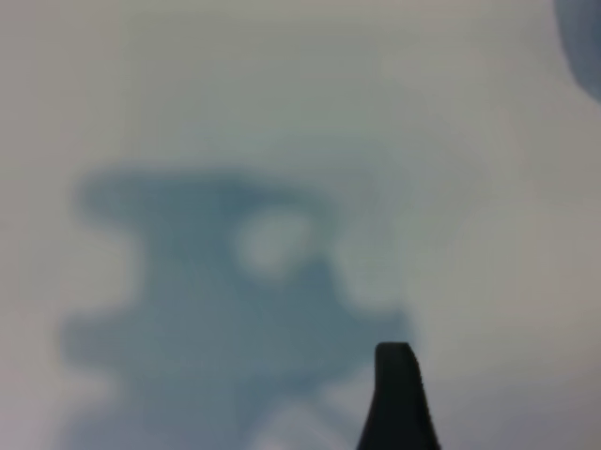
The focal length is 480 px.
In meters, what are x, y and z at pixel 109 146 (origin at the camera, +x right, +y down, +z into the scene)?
(-0.093, -0.031, 0.230)

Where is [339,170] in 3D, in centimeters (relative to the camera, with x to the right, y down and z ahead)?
(1.6, -2.0, 23.2)

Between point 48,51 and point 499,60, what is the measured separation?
0.23 meters

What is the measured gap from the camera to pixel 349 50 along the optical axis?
0.24 m

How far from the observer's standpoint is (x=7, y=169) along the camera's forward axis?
0.740ft

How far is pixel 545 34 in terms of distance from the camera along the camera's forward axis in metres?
0.25

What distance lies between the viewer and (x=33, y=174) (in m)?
0.23

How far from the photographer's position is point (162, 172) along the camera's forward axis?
22.9 centimetres

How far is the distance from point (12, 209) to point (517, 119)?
0.24 metres

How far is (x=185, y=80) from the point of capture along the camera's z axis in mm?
240

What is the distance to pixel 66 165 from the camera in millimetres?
227

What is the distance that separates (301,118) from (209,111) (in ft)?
0.15

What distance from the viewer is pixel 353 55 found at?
244mm

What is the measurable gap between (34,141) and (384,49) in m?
0.17

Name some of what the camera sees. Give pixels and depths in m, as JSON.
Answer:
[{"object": "pale bench", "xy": [283, 94], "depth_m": 0.238}]
